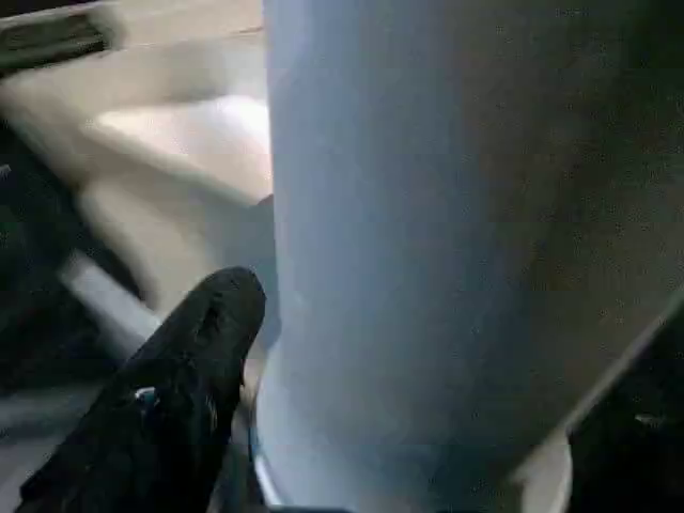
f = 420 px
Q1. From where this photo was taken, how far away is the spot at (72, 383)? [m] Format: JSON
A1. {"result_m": 0.130}

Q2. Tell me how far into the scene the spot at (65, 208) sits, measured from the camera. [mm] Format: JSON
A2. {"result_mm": 191}

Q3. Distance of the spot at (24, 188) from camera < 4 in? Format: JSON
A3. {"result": false}

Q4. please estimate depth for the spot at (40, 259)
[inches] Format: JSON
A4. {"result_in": 6.6}

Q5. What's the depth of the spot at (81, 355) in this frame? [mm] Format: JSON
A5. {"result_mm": 138}

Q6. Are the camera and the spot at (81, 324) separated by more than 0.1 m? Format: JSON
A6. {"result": true}

